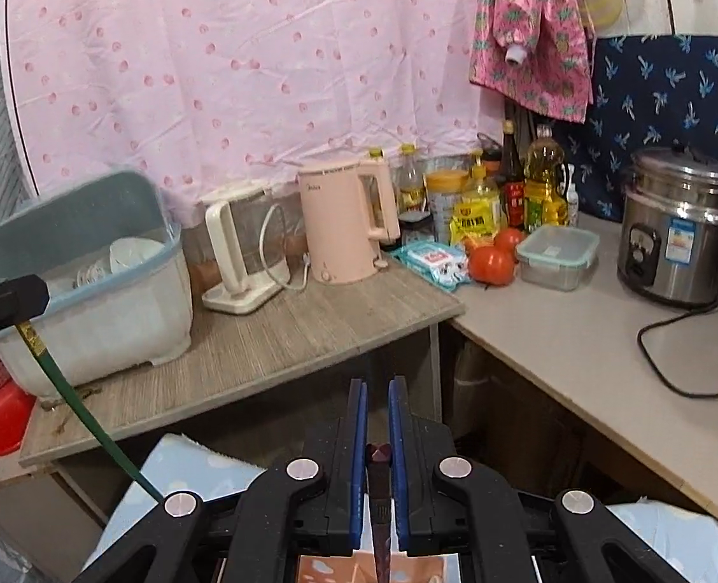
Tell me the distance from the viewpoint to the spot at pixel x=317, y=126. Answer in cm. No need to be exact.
Approximately 82 cm.
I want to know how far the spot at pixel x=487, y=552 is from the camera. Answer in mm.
It's about 51 mm away.
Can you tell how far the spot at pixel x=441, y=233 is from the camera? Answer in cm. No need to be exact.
Depth: 90 cm.
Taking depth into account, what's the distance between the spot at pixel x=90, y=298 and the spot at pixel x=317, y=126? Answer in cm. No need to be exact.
About 59 cm, straight-line.
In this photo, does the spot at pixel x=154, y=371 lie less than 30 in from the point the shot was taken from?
yes
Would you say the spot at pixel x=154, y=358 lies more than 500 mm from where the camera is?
yes
